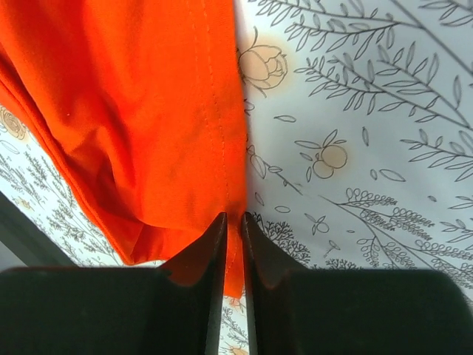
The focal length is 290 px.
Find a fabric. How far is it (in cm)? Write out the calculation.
Location: (126, 90)
Edge pixels: (43, 147), (244, 147)
Size in the image = 244 - 43 = 201 px
Physical size: about 9.5 cm
Depth = focal length * physical size / size in the image = 290 * 9.5 / 201 = 13.7 cm
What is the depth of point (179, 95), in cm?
12.2
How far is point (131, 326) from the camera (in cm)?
3.8
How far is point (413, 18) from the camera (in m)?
0.08
